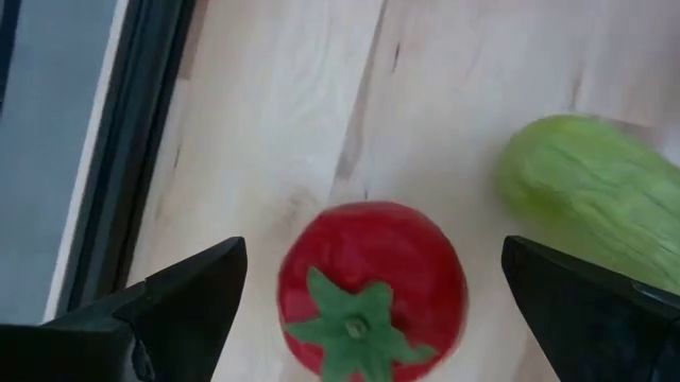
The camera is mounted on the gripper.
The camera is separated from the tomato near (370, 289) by 10.1 centimeters.
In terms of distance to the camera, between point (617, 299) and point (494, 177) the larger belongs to point (494, 177).
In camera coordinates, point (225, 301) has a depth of 9.2 centimeters.
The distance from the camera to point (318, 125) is 16.5 centimeters.
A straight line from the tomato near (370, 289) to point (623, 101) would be 13.6 centimeters long.
